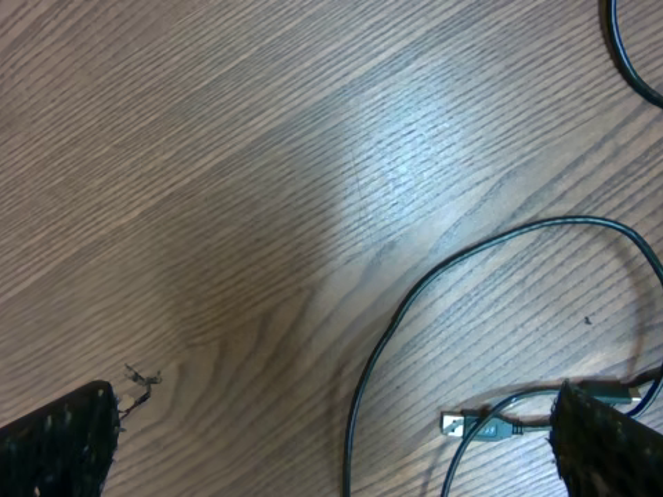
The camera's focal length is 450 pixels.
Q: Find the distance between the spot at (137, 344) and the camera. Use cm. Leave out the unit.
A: 27.6
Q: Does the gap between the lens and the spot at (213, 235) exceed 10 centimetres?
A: yes
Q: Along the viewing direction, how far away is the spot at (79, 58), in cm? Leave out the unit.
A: 26.4
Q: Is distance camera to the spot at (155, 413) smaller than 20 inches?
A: yes
